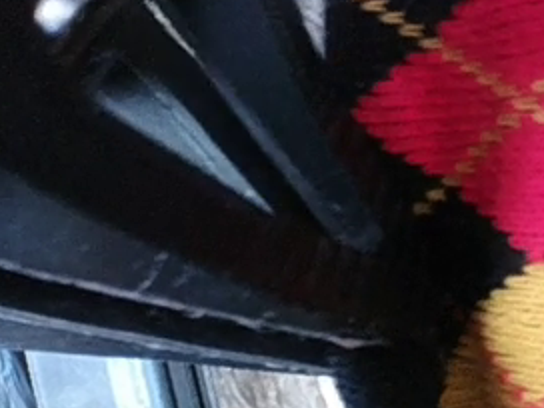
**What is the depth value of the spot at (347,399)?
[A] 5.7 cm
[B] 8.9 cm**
[B] 8.9 cm

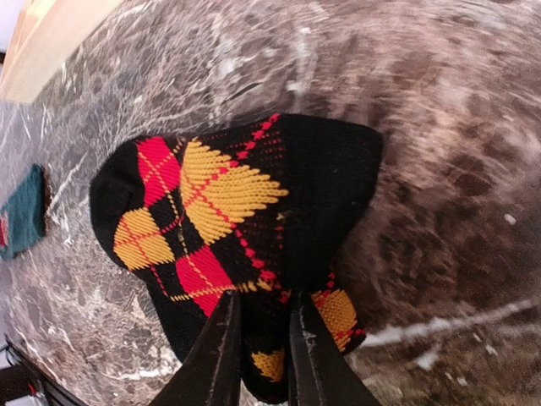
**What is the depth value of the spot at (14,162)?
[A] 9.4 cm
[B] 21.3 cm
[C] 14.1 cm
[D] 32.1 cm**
[D] 32.1 cm

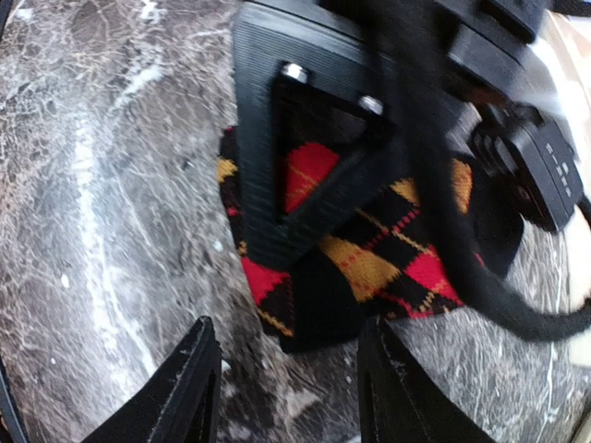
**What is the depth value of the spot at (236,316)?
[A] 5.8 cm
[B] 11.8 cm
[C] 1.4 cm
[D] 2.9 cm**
[B] 11.8 cm

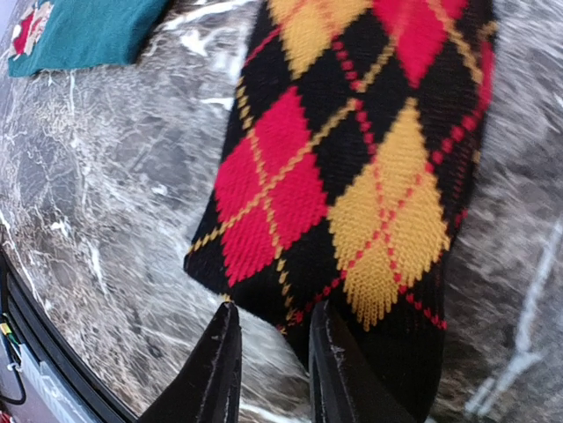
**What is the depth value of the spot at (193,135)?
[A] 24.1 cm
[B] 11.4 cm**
[B] 11.4 cm

